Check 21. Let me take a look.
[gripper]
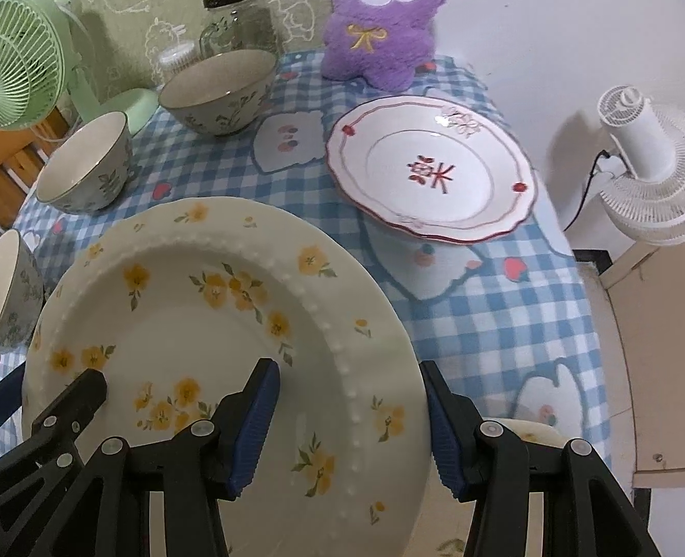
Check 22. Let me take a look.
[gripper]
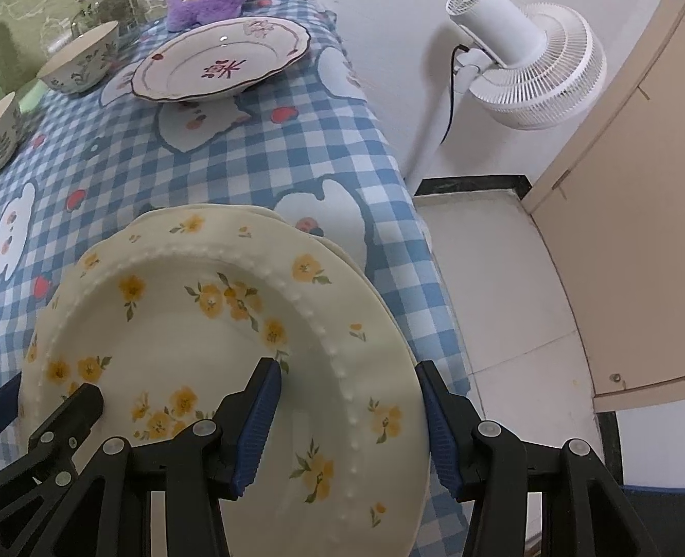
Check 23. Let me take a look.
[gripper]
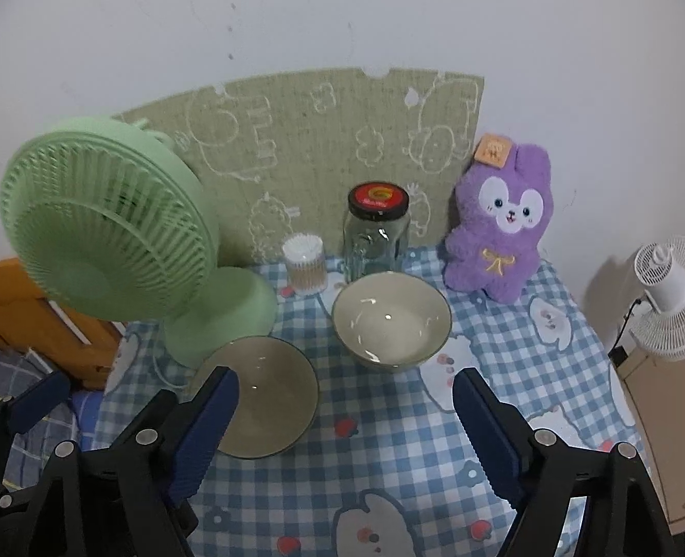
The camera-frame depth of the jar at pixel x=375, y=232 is 35.4 centimeters.
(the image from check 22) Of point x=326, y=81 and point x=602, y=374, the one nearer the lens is point x=326, y=81.
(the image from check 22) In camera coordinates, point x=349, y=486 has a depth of 8.3 centimeters.
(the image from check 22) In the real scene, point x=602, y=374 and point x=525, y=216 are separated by 69.3 centimeters, point to point.
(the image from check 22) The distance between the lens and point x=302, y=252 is 12.1 centimeters.
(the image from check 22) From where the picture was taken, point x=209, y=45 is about 26.0 centimeters away.
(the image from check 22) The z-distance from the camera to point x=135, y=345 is 12.9 centimeters.
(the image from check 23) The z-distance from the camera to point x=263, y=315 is 40.0 centimeters.
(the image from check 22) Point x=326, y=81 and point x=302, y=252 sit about 20.8 centimeters from each other.
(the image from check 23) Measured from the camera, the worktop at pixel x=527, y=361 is 34.4 centimeters away.
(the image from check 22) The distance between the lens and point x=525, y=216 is 111.0 centimeters.
